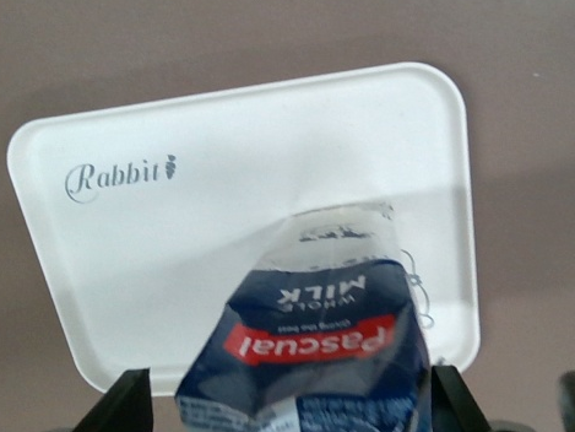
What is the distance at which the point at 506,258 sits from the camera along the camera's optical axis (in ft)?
1.004

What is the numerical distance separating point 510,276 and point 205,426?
25.2 centimetres

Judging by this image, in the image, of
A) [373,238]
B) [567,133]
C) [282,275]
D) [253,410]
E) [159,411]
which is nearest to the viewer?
[253,410]

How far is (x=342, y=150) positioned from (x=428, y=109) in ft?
0.191

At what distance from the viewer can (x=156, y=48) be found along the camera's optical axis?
30.4cm

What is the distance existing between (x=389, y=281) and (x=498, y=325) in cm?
18.2

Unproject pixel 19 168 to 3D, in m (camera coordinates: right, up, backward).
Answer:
(-0.185, 0.033, -0.341)

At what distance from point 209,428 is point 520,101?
0.251 meters

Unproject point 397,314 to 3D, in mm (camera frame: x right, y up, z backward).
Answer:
(38, -34, -160)

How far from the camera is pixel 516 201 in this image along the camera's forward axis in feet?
0.961

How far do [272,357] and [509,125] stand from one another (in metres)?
0.217

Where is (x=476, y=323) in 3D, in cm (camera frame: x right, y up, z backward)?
(13.0, -7.4, -31.8)

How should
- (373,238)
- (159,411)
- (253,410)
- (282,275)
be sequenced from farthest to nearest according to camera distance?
(159,411) → (373,238) → (282,275) → (253,410)

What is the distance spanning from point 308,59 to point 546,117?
0.488 ft

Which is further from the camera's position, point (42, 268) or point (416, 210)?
point (42, 268)

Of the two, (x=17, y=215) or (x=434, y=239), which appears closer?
(x=434, y=239)

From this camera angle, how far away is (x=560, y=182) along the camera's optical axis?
0.284 metres

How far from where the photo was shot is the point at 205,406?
0.127 metres

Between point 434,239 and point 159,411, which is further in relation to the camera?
point 159,411

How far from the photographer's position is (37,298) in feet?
1.255

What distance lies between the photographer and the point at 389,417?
0.391ft

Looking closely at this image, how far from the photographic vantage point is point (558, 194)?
0.286m

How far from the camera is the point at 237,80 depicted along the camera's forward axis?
301 millimetres
